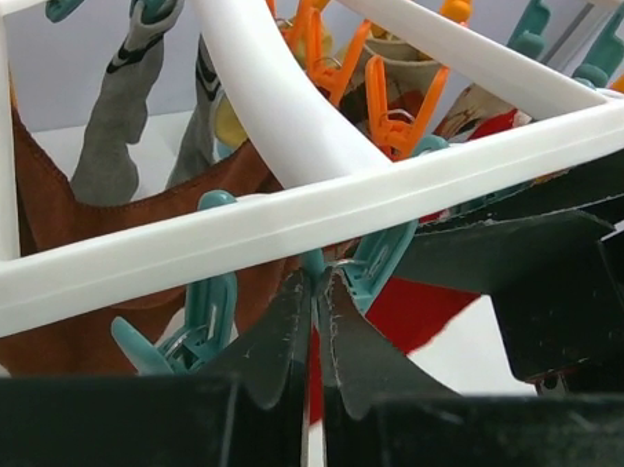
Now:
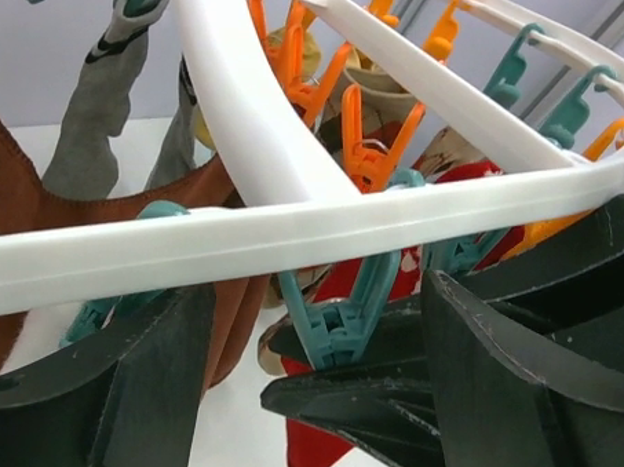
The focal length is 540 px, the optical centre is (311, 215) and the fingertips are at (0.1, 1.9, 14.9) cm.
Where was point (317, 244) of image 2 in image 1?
[360, 215]
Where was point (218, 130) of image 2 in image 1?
[251, 121]
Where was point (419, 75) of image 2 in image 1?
[440, 39]
